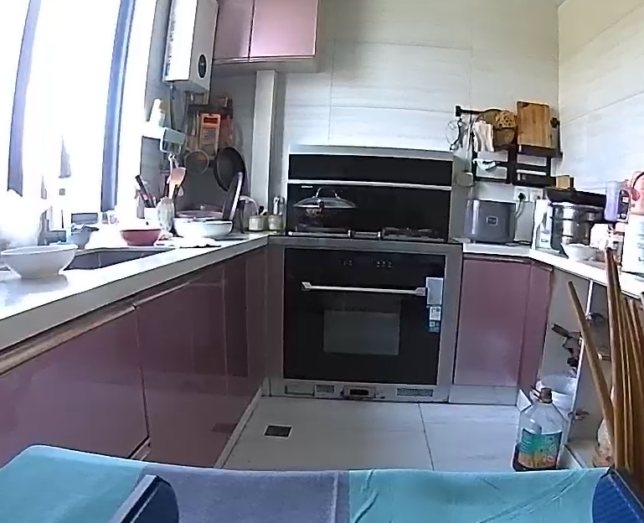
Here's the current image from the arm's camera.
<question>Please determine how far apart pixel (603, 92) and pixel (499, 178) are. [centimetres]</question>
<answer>84.3 cm</answer>
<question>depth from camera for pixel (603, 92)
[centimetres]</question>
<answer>213.4 cm</answer>
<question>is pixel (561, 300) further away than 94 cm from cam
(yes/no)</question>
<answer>yes</answer>
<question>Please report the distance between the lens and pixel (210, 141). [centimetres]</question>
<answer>278.4 cm</answer>
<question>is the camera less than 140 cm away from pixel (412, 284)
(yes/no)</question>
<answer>no</answer>
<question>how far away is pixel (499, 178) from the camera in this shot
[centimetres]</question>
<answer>282.5 cm</answer>
